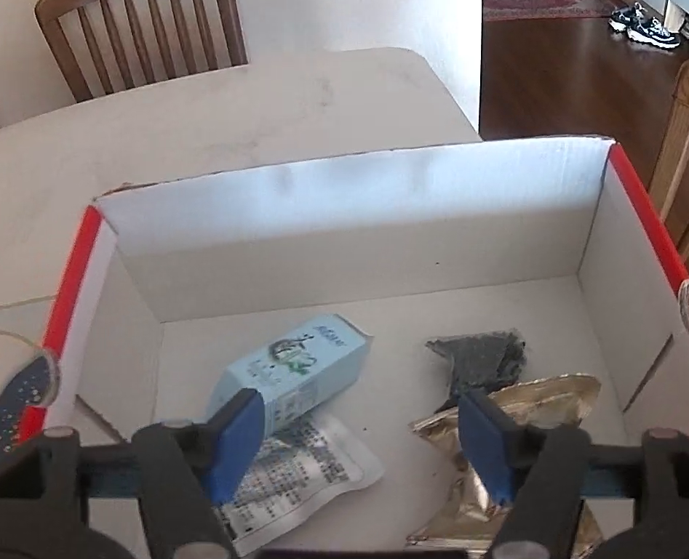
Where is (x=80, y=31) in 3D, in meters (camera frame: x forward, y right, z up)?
(1.019, -0.596, 0.552)

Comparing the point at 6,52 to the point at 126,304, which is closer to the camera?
the point at 126,304

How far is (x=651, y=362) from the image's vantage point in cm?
22.0

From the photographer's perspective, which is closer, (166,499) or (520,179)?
(166,499)

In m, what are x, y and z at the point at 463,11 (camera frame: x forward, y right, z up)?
(1.151, 0.276, 0.635)

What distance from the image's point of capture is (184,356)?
0.32 metres

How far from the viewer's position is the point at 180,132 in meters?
0.48

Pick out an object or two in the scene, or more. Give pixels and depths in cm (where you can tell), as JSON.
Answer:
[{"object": "black packet", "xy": [479, 354], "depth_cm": 27.0}, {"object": "light-blue carton", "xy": [296, 368], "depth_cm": 25.8}, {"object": "printed clear sachet", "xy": [303, 475]}, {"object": "gold foil pouch", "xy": [512, 408]}, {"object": "red-edged white cardboard box", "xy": [348, 207], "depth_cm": 27.3}]

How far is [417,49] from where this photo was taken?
1.22 metres

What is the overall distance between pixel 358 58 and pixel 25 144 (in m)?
0.38

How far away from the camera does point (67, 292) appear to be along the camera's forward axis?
0.23 metres

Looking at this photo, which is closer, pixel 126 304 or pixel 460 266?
pixel 126 304

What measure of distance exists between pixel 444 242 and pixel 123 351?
7.25 inches

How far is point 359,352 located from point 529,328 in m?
0.10

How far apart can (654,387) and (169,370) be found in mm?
267

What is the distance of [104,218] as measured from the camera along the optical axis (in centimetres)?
26.5

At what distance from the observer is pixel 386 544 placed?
234mm

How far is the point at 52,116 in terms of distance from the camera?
1.800ft
